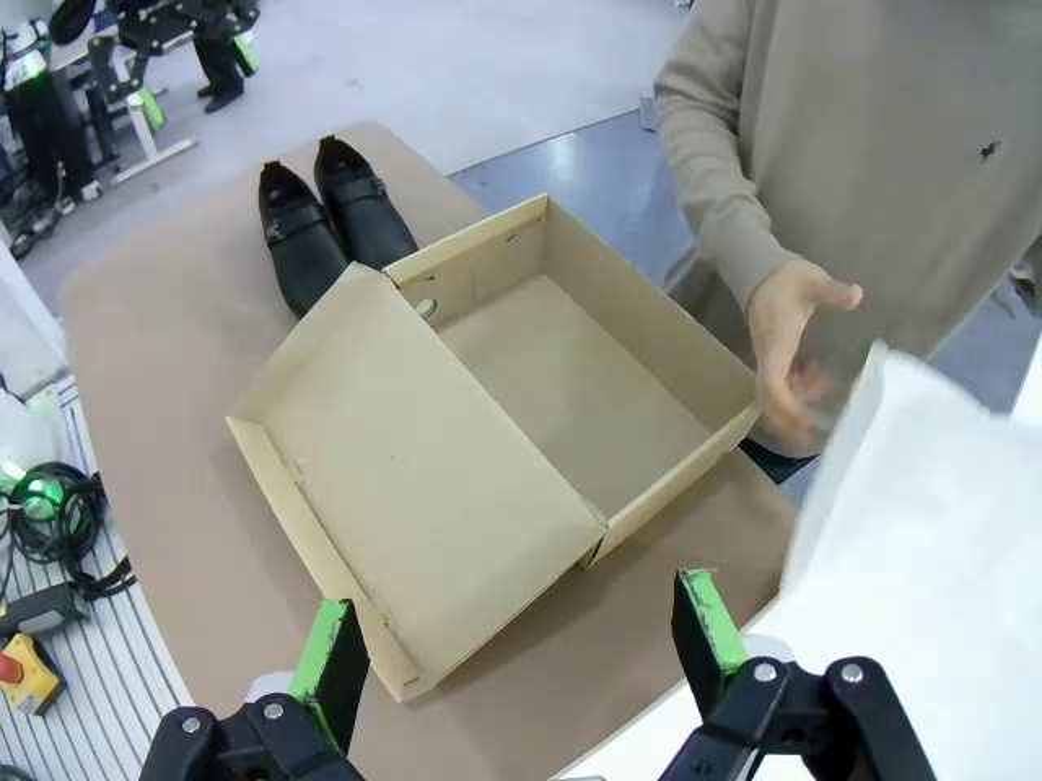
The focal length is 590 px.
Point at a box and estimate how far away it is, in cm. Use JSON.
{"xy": [482, 410], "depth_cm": 47.4}
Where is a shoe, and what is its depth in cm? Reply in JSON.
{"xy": [370, 226], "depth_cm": 67.9}
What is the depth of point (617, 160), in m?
2.46
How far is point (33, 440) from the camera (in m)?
0.63
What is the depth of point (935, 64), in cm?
31.5
